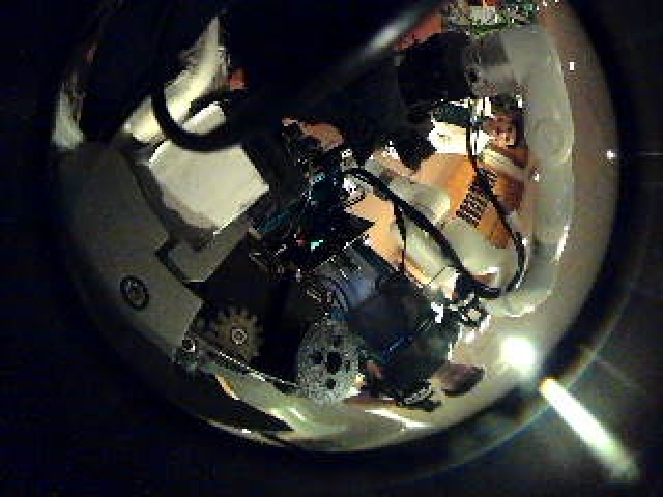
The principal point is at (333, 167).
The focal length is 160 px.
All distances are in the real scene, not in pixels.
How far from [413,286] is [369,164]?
628mm

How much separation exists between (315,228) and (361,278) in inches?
17.27

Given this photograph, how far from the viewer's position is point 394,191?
39.2cm

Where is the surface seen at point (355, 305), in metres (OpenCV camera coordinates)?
(0.106, 0.685, 0.610)

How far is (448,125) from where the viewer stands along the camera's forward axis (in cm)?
87.6

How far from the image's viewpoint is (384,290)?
0.612 metres

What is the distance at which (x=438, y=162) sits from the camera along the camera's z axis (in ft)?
10.786

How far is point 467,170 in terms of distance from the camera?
4113 mm

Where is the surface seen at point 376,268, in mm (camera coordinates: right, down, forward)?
(218, 522, 710)

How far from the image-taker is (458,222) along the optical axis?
309mm

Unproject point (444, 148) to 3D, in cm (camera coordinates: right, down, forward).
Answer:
(79.1, -14.0, 97.3)

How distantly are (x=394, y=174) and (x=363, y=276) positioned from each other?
618mm

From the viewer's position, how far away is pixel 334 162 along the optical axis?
48.8 centimetres

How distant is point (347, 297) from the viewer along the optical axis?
0.629m

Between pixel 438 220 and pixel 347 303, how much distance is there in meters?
0.652

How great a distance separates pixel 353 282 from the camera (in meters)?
0.688
